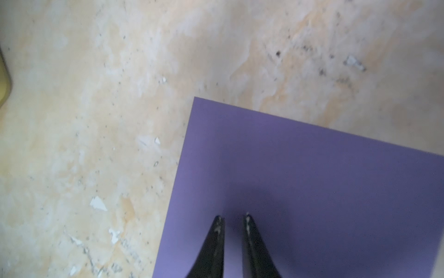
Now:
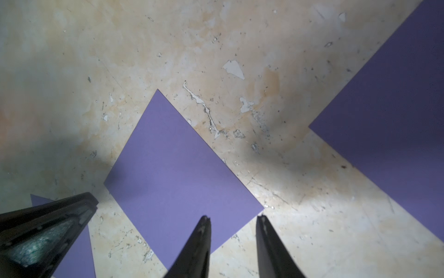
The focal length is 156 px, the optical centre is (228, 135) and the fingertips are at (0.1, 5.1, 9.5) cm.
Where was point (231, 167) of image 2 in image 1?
out of view
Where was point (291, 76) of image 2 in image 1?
[140, 198]
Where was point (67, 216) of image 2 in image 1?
out of view
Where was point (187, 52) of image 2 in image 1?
[62, 199]
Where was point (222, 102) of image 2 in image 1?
[96, 238]
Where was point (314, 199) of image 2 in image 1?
out of view
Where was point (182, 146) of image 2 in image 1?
out of view
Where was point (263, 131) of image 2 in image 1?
[134, 258]
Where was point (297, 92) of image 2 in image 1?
[148, 211]
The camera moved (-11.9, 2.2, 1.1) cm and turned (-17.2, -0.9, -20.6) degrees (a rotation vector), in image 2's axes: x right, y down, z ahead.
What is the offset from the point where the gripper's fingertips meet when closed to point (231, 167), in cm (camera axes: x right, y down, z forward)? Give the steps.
Match in image 1: out of view, so can't triangulate
Depth by eye ≈ 14.0 cm
Right of the camera ≈ 0.3 cm
Down from the camera ≈ 2.7 cm
Offset = (right, down, depth) - fingertips = (0.3, 2.7, 14.0) - (0.1, 5.1, 9.5) = (0.2, -2.4, 4.5) cm
Would the fingertips close on that exact spot? no
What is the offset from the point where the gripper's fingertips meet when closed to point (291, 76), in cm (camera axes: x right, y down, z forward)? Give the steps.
Match in image 1: (140, 198)
Lens distortion: small
Without the rotation = (140, 198) rotated by (17.2, 0.9, 20.6) degrees = (139, 117)
Disparity in x = 139 - 291 = -152 px
Pixels from centre = 139 - 228 = -89 px
Depth = (focal length × move right - pixels from centre × move ahead) / disparity = (156 × (-11.9) - (-89) × 1.1) / (-152) = (-1856.4 - (-97.9)) / (-152) = -1758.5 / (-152) = 11.6 cm
Right of the camera ≈ 4.7 cm
Down from the camera ≈ -4.1 cm
Offset = (right, down, depth) - fingertips = (4.7, -4.1, 11.6) - (0.1, 5.1, 9.5) = (4.6, -9.2, 2.1) cm
Would the fingertips close on that exact spot? no
